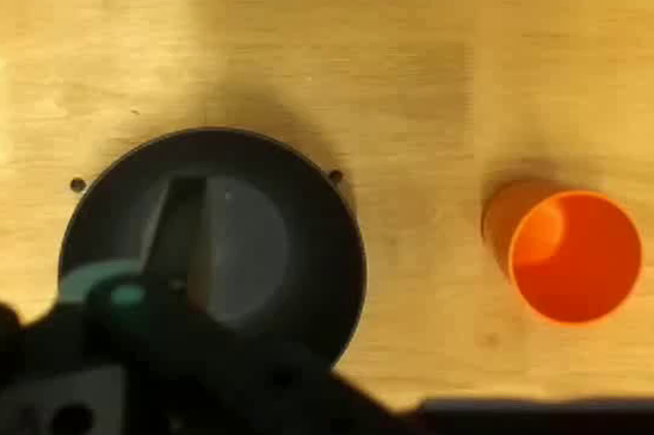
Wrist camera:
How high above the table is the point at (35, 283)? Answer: 0.0 inches
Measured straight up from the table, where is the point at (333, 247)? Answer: 1.2 inches
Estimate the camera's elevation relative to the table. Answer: 21.5 inches
